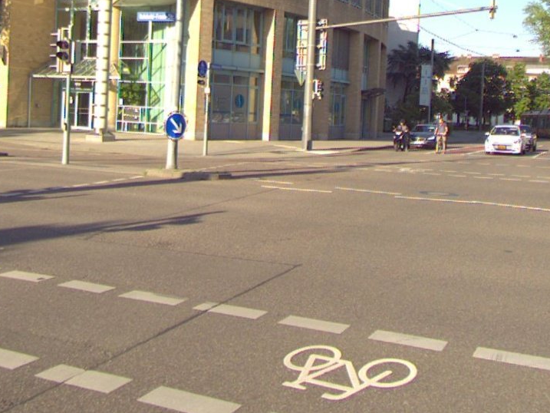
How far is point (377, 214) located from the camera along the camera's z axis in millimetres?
11840

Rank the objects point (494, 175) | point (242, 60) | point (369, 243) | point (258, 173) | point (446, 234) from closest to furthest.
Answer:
1. point (369, 243)
2. point (446, 234)
3. point (258, 173)
4. point (494, 175)
5. point (242, 60)

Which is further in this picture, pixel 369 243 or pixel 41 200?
pixel 41 200

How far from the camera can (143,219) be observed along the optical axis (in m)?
10.3

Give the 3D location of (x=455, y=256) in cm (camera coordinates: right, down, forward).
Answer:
(194, 50, 868)

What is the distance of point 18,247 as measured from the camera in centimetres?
805

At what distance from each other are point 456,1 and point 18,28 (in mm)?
22912

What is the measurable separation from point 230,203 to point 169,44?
95.6ft

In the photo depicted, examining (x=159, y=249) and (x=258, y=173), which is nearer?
(x=159, y=249)

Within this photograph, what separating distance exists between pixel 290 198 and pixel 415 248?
14.8 feet

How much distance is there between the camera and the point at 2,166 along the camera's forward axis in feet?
56.1

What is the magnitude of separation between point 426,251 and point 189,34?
29813 mm

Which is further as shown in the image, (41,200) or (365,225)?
(41,200)

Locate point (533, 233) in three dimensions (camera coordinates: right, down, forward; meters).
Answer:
(3.35, 0.32, 10.50)

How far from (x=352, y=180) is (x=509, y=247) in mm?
8246

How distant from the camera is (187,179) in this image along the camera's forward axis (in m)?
16.1

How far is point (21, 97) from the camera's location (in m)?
40.9

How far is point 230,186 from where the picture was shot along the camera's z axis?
1512 cm

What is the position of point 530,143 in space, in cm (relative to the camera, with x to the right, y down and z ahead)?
(1330, -324, 4176)

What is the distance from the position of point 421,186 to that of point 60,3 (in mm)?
32639

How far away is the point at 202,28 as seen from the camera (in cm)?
3592

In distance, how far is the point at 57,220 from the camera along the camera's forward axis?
991 centimetres

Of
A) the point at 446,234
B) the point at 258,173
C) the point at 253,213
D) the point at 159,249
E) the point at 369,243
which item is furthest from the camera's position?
the point at 258,173
